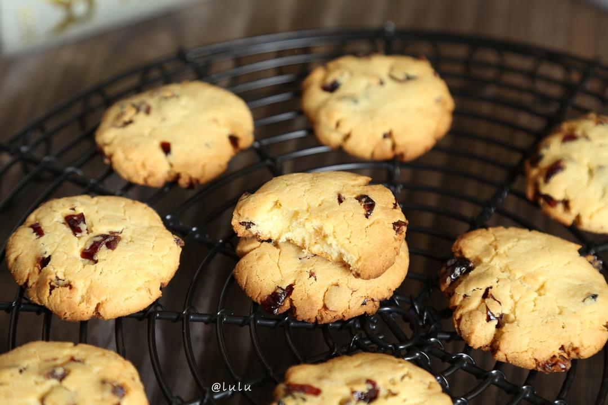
<question>In the real world, how wide is the stacked cookie at pixel x=320, y=246?</question>
<answer>That'd be about 58 mm.</answer>
<question>I need to know which is larger in reality, the round cookie at pixel x=327, y=218 or the dried cranberry piece at pixel x=98, y=245.</question>
<answer>The round cookie is bigger.</answer>
<question>What's the distance from my viewpoint to the dried cranberry piece at pixel x=98, y=245?</question>
<answer>The depth is 330 mm.</answer>
